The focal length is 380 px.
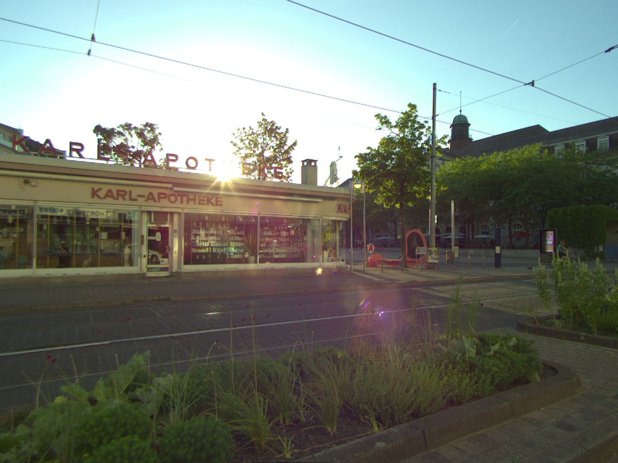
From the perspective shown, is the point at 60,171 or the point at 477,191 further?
the point at 477,191

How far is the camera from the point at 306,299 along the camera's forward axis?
9.75 metres

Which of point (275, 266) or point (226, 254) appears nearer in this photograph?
point (275, 266)

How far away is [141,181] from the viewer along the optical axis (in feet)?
45.7

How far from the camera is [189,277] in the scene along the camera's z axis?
45.5ft

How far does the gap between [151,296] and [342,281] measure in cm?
630

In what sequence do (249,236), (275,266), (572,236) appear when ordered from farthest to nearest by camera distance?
(249,236) > (572,236) > (275,266)

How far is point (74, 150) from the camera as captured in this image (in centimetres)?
1287

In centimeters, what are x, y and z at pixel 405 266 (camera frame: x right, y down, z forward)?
(545, 192, 2186)

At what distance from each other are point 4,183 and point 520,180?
45948 millimetres

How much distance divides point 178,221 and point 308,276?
571 centimetres

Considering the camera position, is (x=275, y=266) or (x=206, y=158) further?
(x=275, y=266)

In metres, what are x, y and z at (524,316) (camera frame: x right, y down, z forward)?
(3.70, 1.41, 6.69)

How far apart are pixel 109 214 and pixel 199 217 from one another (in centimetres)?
2457

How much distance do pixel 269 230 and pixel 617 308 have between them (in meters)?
47.3

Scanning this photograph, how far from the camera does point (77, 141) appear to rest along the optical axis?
12.9 meters

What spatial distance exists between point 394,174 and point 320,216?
610 cm

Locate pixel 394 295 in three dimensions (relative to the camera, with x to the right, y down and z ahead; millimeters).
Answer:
(2349, 1721, 10656)

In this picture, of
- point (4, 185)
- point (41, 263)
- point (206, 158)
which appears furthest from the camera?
point (206, 158)

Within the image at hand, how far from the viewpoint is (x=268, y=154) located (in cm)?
2573

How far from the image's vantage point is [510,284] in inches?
538

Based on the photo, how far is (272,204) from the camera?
56.4 ft

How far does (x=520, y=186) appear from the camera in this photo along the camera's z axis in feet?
139
